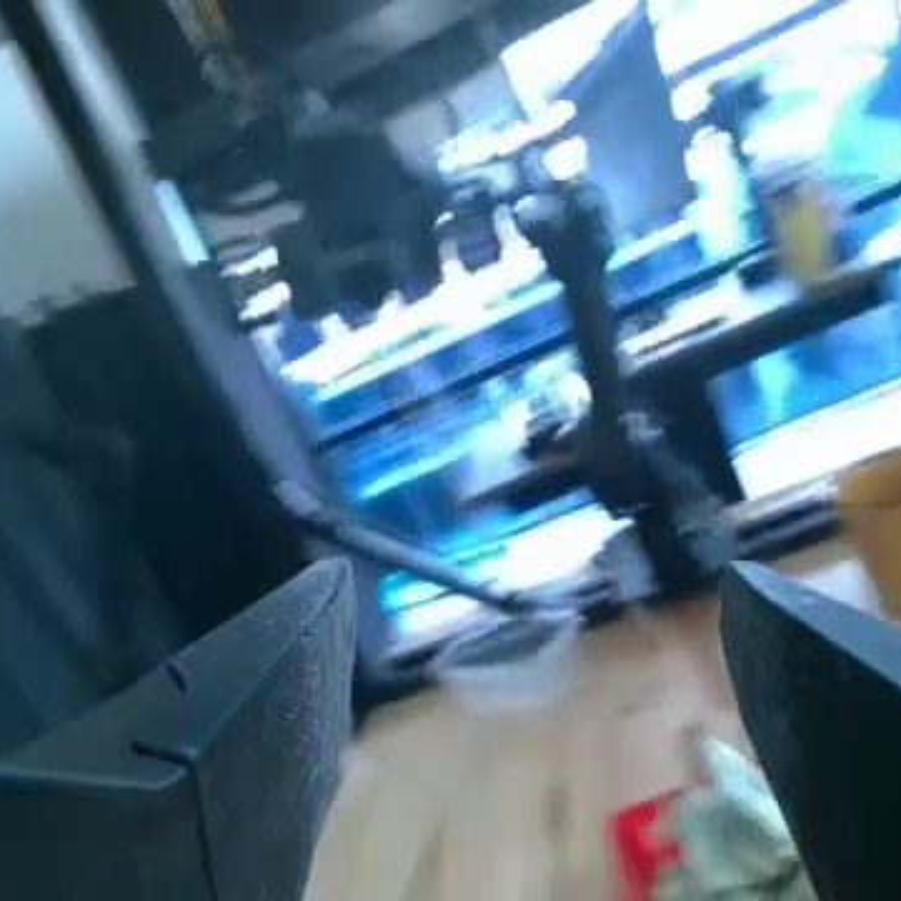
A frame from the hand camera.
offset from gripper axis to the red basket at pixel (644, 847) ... right 9 cm / down 31 cm
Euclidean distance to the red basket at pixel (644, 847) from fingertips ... 40 cm
